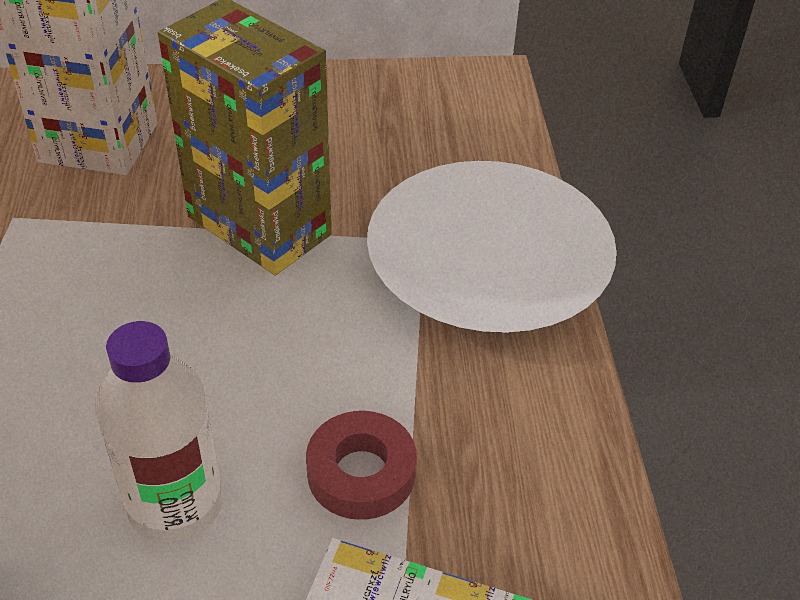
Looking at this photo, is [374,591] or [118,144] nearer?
[374,591]

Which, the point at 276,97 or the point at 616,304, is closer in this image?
the point at 276,97

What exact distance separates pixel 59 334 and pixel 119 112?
0.189 m

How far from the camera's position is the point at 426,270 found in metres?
0.764

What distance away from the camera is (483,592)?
0.568 metres

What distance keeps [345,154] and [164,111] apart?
166 mm

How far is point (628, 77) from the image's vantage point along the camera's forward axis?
2136mm

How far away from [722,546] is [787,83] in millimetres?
1132

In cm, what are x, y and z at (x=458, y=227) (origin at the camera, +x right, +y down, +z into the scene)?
(4.5, -5.5, 79.7)

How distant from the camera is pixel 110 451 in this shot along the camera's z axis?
558 mm

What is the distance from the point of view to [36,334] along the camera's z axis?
2.353 feet

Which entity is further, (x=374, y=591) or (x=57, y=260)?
(x=57, y=260)

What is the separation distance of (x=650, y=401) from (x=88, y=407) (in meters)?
1.056

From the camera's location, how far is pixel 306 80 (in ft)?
2.213

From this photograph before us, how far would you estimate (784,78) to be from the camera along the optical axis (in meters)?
2.147

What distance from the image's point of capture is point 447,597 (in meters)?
0.566

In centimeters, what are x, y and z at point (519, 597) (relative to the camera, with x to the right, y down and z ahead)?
(6.5, 16.2, 56.7)
